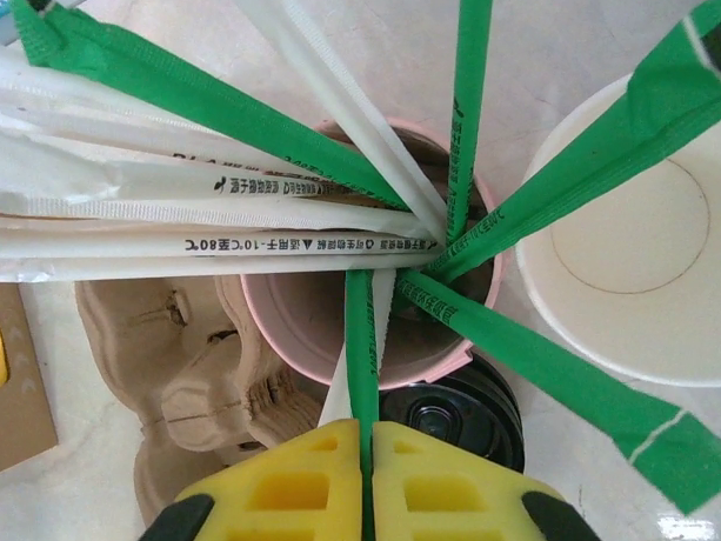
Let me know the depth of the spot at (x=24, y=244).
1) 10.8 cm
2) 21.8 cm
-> 1) 10.8 cm
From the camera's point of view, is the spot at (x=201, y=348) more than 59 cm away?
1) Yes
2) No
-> 2) No
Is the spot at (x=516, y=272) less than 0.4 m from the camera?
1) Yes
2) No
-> 1) Yes
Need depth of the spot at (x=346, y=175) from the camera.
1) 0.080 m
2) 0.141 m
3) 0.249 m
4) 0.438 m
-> 2) 0.141 m
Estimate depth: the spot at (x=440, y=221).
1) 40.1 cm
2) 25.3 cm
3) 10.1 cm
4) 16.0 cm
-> 4) 16.0 cm
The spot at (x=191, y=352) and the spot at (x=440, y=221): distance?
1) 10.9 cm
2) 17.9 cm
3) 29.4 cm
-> 2) 17.9 cm
